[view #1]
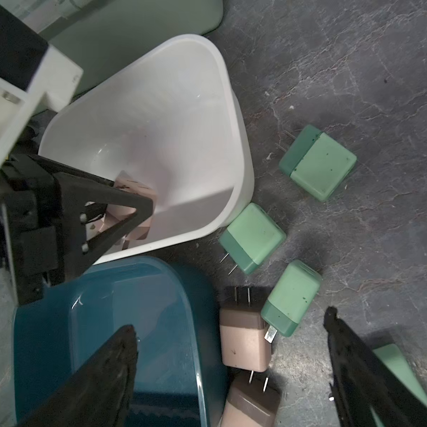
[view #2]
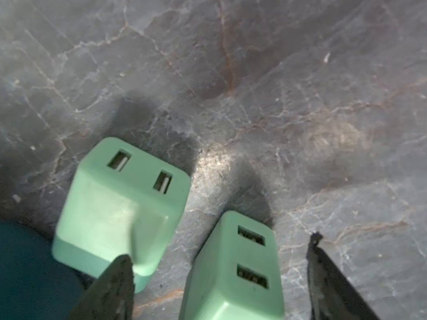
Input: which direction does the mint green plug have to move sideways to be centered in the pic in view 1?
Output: Left.
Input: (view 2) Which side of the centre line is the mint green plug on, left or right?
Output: Left.
